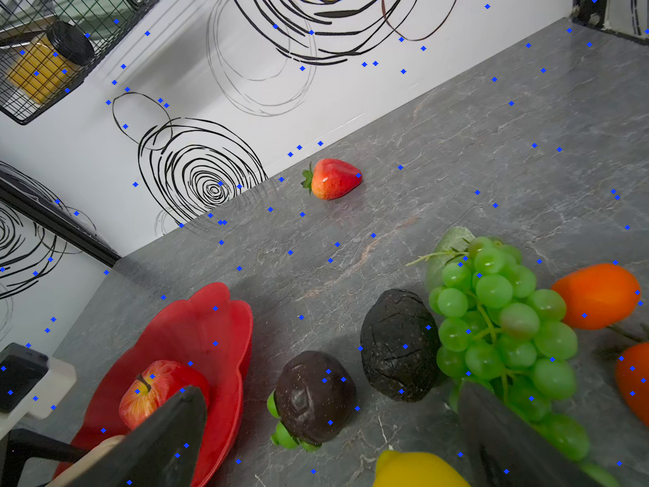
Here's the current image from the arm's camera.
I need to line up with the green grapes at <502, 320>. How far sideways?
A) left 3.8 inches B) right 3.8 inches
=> B)
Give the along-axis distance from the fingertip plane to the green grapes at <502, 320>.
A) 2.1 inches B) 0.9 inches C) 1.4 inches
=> A)
